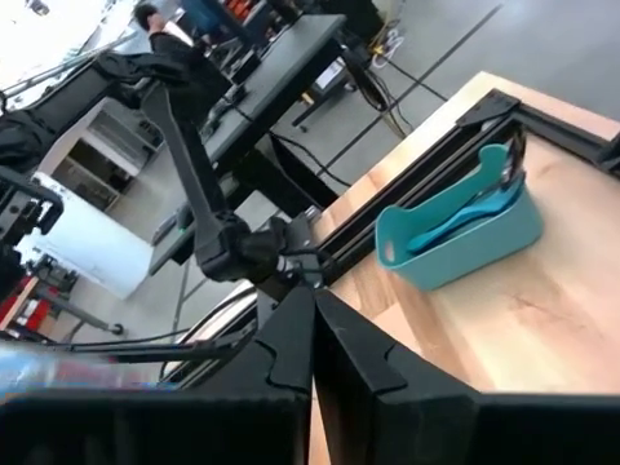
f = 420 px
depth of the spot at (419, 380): 6.2 cm
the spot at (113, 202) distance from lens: 475.2 cm
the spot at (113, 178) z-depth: 469.9 cm
